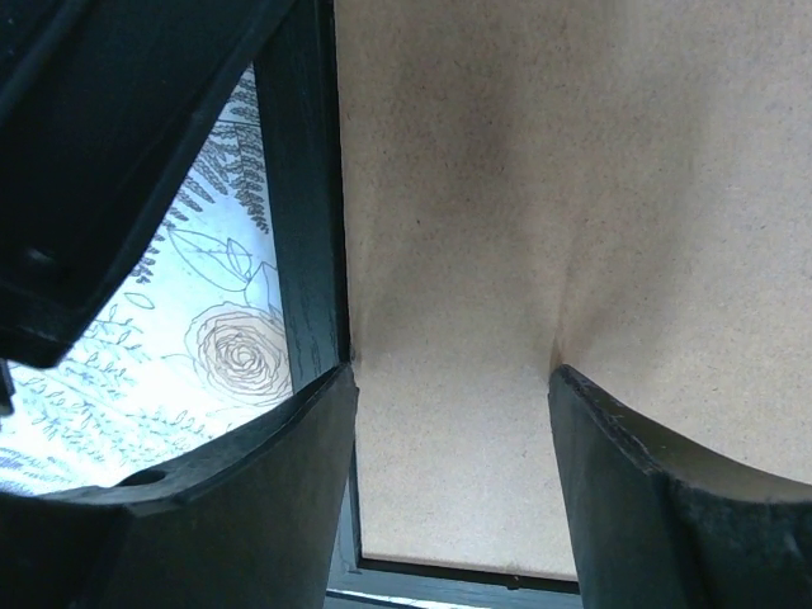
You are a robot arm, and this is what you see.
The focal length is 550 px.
Is the gripper lined up with the board at 673,152 to within 33 mm? Yes or no? Answer: no
